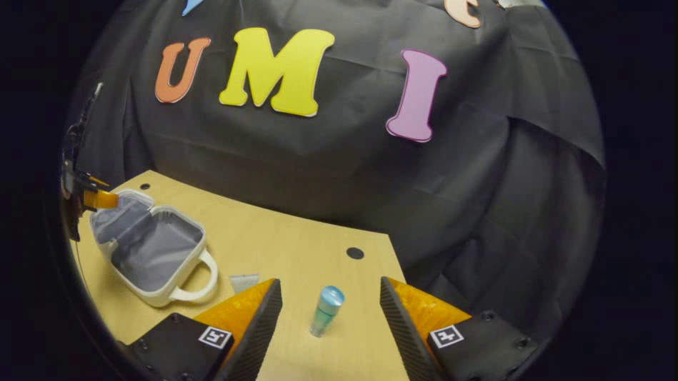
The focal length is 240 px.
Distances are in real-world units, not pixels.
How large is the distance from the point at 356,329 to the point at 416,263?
57.4 cm

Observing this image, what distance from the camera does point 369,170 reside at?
749 mm

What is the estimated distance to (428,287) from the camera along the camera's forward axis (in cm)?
98.2

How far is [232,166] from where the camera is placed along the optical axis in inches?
29.03

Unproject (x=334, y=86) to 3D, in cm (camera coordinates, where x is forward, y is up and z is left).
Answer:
(64.5, 35.5, 1.0)

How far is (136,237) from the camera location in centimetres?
36.2

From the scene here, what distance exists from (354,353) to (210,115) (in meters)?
0.855

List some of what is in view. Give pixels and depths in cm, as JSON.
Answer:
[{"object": "wooden table", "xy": [273, 245], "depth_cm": 61.4}, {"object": "curved white handle", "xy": [196, 280], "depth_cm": 39.9}]

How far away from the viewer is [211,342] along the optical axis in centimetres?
5.9

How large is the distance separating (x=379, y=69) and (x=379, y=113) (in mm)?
158

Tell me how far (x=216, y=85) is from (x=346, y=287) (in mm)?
798

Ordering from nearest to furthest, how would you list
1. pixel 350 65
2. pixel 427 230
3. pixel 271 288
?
pixel 271 288, pixel 350 65, pixel 427 230

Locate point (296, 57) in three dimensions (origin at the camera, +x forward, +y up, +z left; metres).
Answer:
(0.610, 0.468, 0.127)

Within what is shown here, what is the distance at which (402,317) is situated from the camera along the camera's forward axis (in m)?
0.095

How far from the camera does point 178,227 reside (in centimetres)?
46.0

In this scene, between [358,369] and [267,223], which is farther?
[267,223]

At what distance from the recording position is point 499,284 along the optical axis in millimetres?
695
